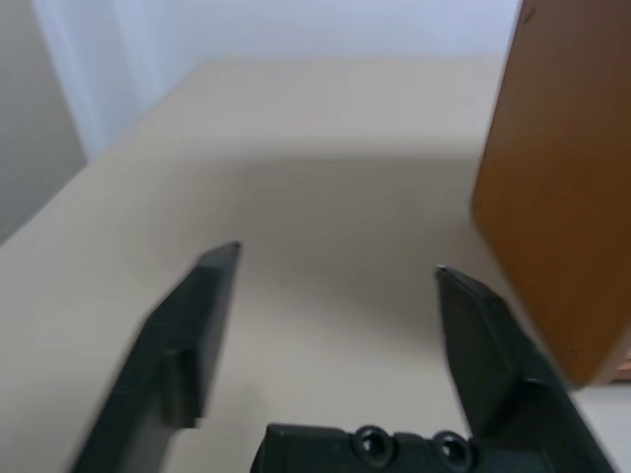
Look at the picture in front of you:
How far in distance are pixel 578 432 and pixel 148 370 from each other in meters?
0.072

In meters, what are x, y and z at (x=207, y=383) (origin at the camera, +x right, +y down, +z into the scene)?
(-0.021, 0.029, 0.076)

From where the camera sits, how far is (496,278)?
0.749 feet

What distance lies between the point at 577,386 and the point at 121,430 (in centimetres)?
19.0

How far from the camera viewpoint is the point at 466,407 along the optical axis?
8.5 cm

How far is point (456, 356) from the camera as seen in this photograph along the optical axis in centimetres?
9.2

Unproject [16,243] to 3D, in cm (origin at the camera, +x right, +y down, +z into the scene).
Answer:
(-21.5, 0.5, 27.5)

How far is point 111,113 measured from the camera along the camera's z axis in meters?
0.736

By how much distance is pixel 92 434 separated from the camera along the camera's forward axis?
0.190ft

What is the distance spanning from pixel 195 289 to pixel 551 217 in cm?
18.0

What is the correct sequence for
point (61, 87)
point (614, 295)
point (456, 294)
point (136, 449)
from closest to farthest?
point (136, 449) < point (456, 294) < point (614, 295) < point (61, 87)

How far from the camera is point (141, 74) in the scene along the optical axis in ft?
2.386

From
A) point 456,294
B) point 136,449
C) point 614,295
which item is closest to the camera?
point 136,449

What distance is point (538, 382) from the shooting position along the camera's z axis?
2.67 inches

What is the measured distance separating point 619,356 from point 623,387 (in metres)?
0.036

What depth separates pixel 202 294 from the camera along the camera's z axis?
0.260ft

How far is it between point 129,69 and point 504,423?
0.833 metres

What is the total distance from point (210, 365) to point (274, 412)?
0.089m

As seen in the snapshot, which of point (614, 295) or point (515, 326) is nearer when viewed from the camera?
point (515, 326)

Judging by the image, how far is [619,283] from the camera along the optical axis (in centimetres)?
14.9

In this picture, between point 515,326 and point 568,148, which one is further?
point 568,148

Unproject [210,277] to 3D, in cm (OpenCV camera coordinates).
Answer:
(-2.3, 0.9, 8.4)
